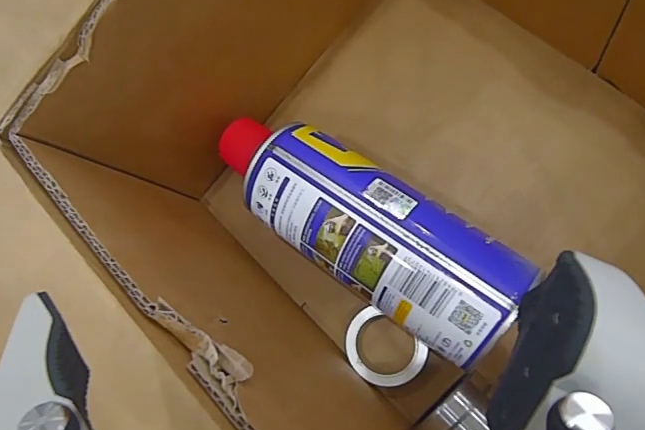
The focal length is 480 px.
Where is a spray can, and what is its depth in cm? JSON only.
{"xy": [452, 285], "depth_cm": 22.1}
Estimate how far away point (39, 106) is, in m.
0.21
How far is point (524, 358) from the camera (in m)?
0.10
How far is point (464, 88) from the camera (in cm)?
28.8
